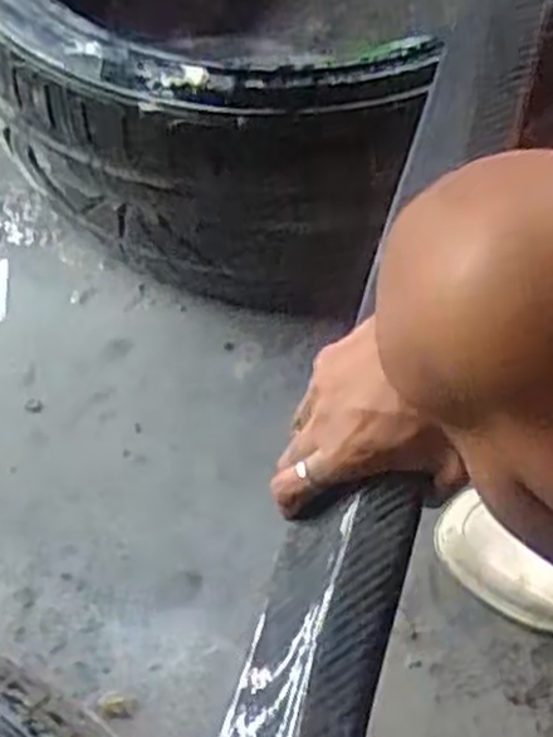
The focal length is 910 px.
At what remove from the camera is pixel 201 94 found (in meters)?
0.67

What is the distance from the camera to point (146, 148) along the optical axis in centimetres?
70.7

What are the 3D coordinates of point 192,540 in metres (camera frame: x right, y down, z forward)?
(-0.070, 0.148, 0.771)

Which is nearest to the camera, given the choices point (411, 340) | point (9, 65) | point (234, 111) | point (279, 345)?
point (411, 340)

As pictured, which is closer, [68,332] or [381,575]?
[381,575]

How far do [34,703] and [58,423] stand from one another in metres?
0.38

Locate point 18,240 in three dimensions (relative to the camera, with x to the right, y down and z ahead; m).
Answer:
(-0.255, -0.124, 0.947)

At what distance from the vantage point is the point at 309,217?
72.3cm

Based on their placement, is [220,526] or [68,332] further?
[68,332]

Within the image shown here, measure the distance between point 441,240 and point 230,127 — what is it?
382mm

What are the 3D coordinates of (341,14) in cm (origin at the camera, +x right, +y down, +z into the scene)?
(7.7, -39.8, 107.2)

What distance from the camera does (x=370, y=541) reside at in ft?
1.49

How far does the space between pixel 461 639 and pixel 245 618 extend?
0.578 feet

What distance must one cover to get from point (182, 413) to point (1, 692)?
365 mm

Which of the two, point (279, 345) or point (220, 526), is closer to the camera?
point (220, 526)

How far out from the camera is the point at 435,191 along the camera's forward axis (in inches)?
13.45

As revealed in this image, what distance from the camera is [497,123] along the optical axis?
1.955 ft

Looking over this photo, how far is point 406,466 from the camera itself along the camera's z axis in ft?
1.51

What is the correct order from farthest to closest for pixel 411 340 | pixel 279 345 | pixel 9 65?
pixel 279 345 > pixel 9 65 > pixel 411 340

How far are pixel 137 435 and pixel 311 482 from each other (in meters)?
0.39

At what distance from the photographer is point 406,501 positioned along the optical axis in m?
0.46

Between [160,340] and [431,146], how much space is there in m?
0.38

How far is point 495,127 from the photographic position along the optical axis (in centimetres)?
59.6
